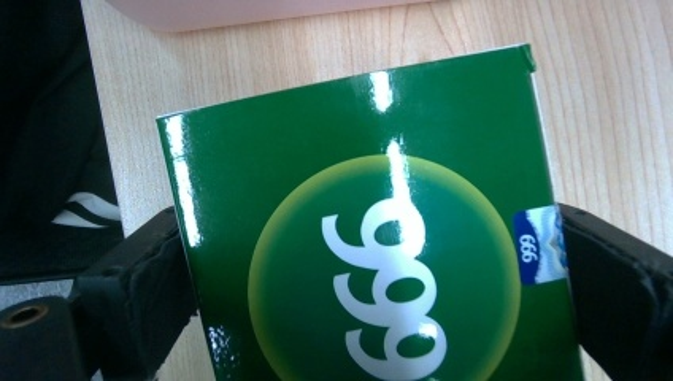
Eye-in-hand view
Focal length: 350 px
Query: The green box seen at (365, 238) to pixel (562, 45), how far (centimeters)?
Result: 14.5cm
Query: Pixel (154, 277) to pixel (534, 192), how far (centimeters)?
Result: 7.3cm
Query: Pixel (451, 153) to pixel (365, 173), how far (centimeters)?
Result: 1.6cm
Query: Pixel (145, 121) to pixel (81, 37), how far (centimeters)?
Result: 10.2cm
Query: What's the depth of pixel (81, 37) in this frame (centimeters)?
Result: 19.4cm
Query: Which is closer to where the photo was taken from, pixel (562, 45) or pixel (154, 277)?
Result: pixel (154, 277)
